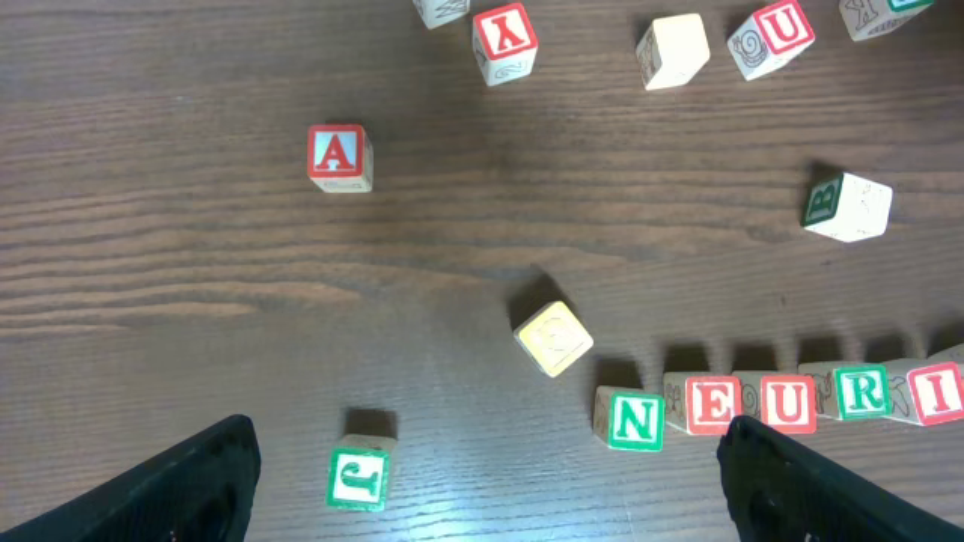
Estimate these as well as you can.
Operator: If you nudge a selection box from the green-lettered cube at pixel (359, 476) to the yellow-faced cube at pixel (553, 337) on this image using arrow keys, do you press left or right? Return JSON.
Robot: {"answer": "right"}
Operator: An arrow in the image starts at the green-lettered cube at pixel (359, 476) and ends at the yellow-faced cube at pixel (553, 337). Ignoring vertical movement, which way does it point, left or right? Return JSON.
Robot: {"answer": "right"}
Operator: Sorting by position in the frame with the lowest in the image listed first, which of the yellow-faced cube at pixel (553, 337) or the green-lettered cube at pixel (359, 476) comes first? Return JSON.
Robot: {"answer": "the green-lettered cube"}
